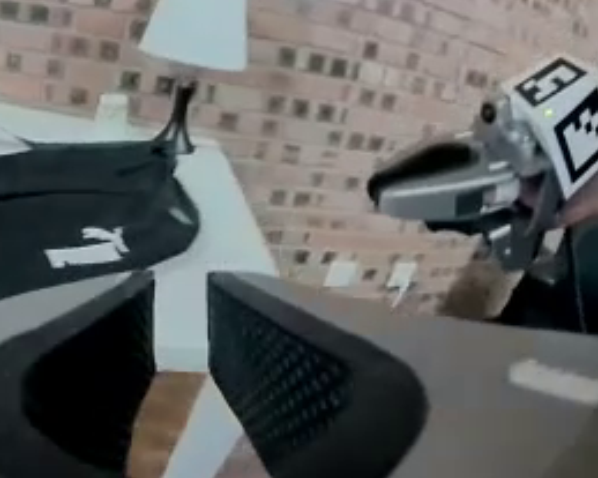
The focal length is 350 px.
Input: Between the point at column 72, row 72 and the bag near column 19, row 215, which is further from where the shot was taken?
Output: the point at column 72, row 72
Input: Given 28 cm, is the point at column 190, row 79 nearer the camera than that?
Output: nope
